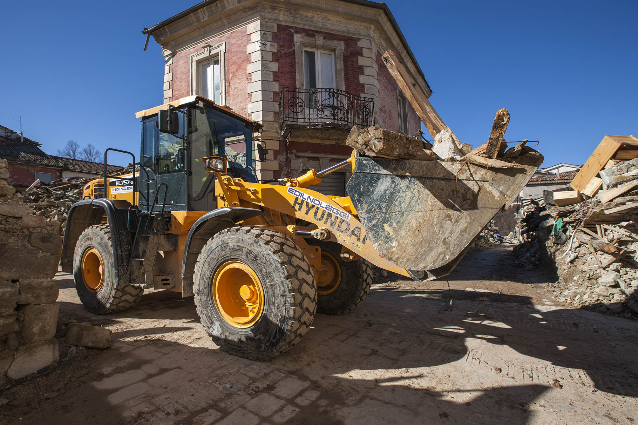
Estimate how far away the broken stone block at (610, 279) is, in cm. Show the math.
Opposite edges: (597, 279), (618, 279)
Actual size ≈ 36.6 cm
Size in pixels = 618 - 597 = 21 px
Focal length ≈ 330 px
Distance from the camera = focal length · actual size / size in pixels = 330 · 36.6 / 21 = 575.1 cm
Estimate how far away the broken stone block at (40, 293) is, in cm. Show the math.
Opposite edges: (18, 291), (58, 291)
Actual size ≈ 35.5 cm
Size in pixels = 58 - 18 = 40 px
Distance from the camera = focal length · actual size / size in pixels = 330 · 35.5 / 40 = 292.9 cm
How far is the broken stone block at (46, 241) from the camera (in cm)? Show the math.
Opposite edges: (28, 239), (61, 244)
Actual size ≈ 31.0 cm
Size in pixels = √((61 - 28)² + (244 - 239)²) = 33 px
Distance from the camera = focal length · actual size / size in pixels = 330 · 31.0 / 33 = 310.0 cm
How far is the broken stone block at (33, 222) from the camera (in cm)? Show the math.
Opposite edges: (21, 221), (46, 221)
Actual size ≈ 23.0 cm
Size in pixels = 46 - 21 = 25 px
Distance from the camera = focal length · actual size / size in pixels = 330 · 23.0 / 25 = 303.6 cm
